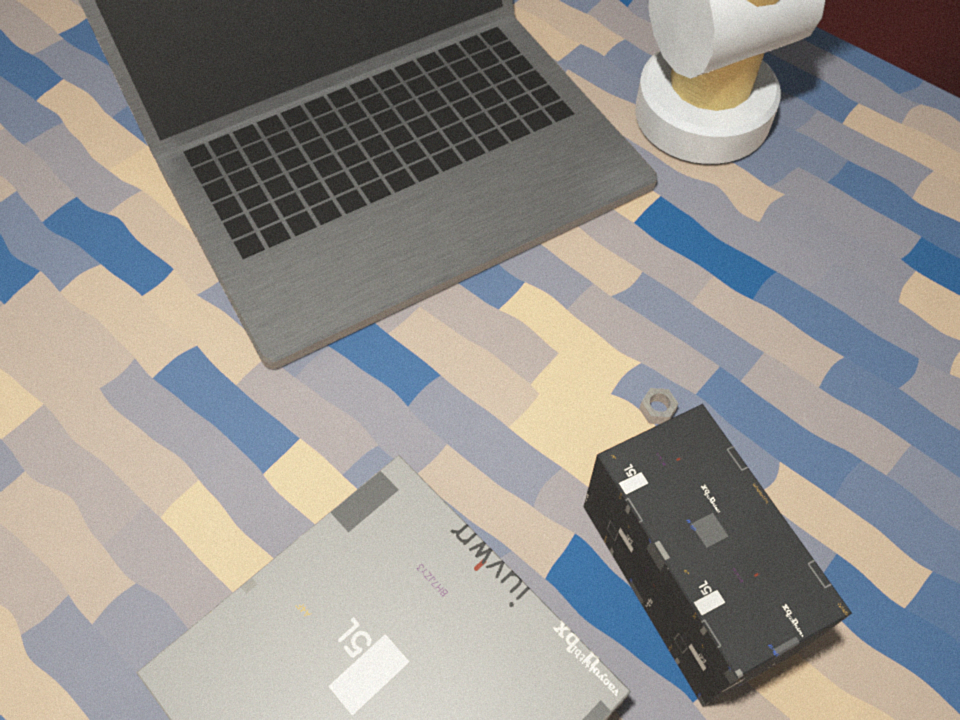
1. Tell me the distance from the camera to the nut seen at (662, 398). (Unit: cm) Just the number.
54.4
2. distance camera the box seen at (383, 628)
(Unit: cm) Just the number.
44.1
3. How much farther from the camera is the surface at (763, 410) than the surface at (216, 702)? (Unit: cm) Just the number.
12.1
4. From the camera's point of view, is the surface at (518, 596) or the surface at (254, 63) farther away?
surface at (254, 63)
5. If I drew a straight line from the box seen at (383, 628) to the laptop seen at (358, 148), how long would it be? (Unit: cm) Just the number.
35.0
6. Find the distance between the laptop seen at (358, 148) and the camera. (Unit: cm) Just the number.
63.9
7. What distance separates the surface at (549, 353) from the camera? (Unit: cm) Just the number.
56.6
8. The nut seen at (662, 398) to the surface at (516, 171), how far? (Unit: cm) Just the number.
19.8
